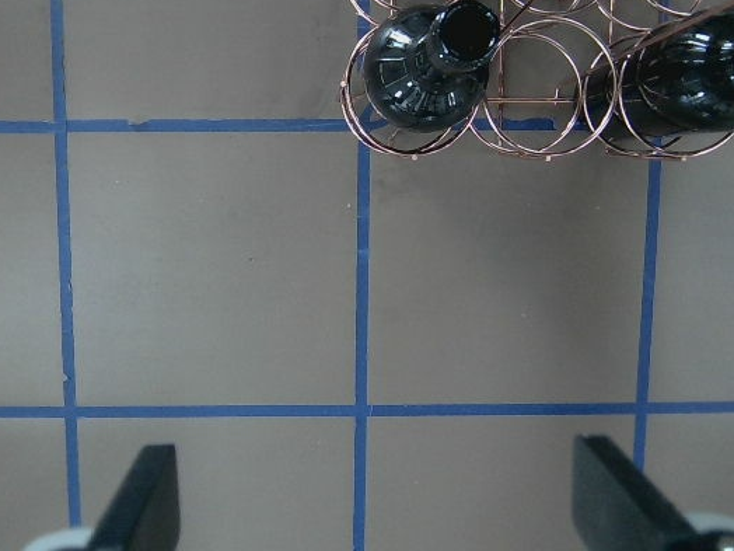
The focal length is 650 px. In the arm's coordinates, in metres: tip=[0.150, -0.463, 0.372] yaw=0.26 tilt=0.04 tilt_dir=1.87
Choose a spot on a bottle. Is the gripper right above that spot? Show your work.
Bottle: at (429, 53)
Going straight down, the gripper lands at: (339, 262)
Error right in the image ≈ 0.038 m
Error up in the image ≈ 0.124 m
Image right, in the arm's axes = (cos(yaw), sin(yaw)) = (cos(0.26), sin(0.26)) = (0.966, 0.257)
Image up, in the arm's axes = (-sin(yaw), cos(yaw)) = (-0.257, 0.966)
Move = error right · image right + error up · image up = 0.038 · (0.966, 0.257) + 0.124 · (-0.257, 0.966) = (0.005, 0.130) m
New position = tip + move = (0.150, -0.463) + (0.005, 0.130) = (0.155, -0.333) m
Length of the move = √(0.005² + 0.130²) = 0.130 m
Lined up (within 0.02 m)? 0.130 ≥ 0.02, so no
